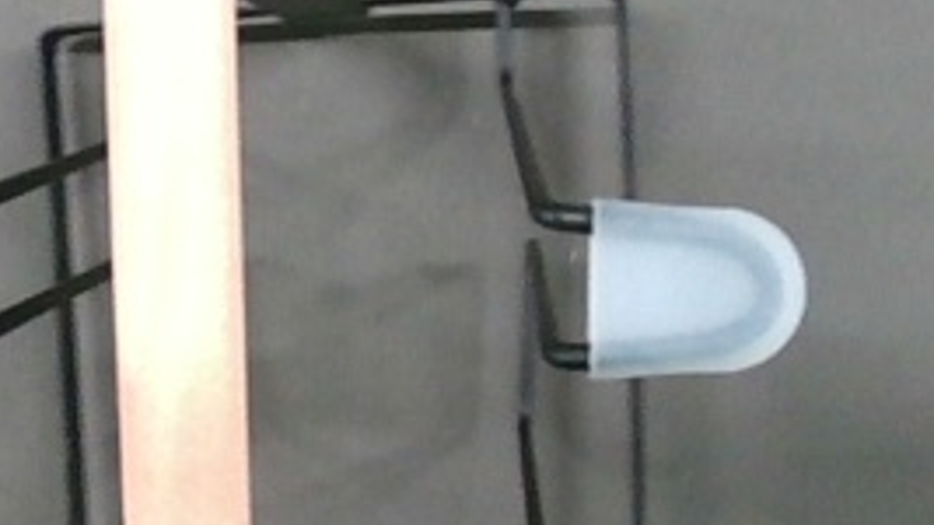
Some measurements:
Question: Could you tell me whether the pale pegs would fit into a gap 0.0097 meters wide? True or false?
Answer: False.

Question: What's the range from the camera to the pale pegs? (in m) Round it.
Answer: That's 0.15 meters.

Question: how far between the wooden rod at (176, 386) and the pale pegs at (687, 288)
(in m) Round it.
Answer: 0.06 meters

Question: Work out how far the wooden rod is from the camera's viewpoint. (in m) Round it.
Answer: Its depth is about 0.14 meters.

